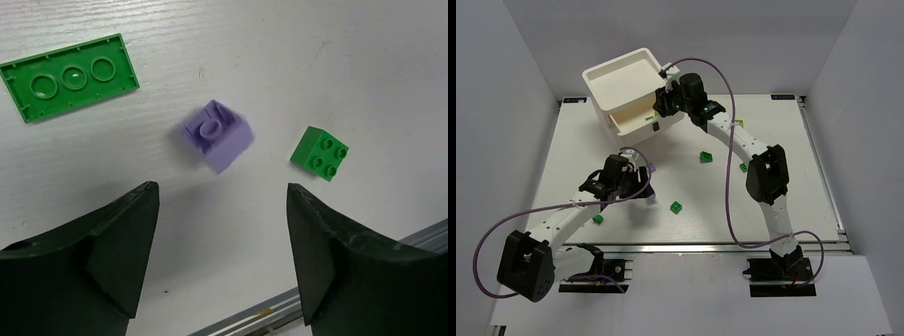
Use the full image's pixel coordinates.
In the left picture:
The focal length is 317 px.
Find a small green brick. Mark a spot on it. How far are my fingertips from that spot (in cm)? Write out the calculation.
Where the fingertips would meet: pixel (221, 189), depth ≈ 14.9 cm
Small green brick: pixel (319, 153), depth ≈ 24.1 cm
Forward = object depth - fingertip depth = 24.1 - 14.9 = 9.2 cm
Right of the fingertips ≈ 7.2 cm
Down from the fingertips ≈ -1.7 cm
Total distance = √(forward² + right² + down²) = √(9.2² + 7.2² + (-1.7)²) = 11.8 cm
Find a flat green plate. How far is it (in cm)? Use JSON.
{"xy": [67, 78], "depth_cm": 17.4}
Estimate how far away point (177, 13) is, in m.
0.194
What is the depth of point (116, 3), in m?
0.180
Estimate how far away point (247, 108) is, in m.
0.228
